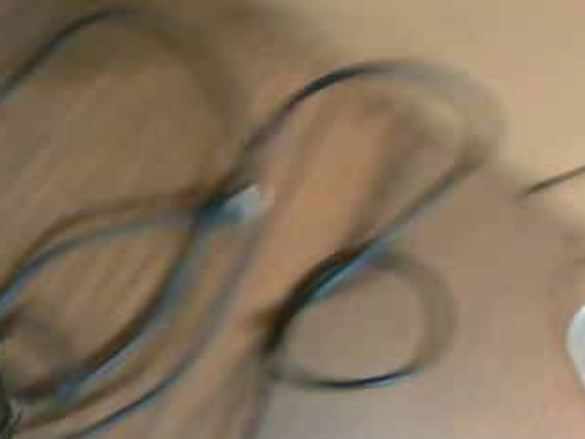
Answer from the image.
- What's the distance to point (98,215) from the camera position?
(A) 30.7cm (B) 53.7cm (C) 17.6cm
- A
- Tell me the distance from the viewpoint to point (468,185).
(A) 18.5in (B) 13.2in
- B
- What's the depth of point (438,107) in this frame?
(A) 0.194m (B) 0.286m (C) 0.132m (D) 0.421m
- B
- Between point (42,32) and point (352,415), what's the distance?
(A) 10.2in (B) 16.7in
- A
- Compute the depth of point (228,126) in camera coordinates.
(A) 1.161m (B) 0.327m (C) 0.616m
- B
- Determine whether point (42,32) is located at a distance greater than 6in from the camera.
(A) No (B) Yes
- B
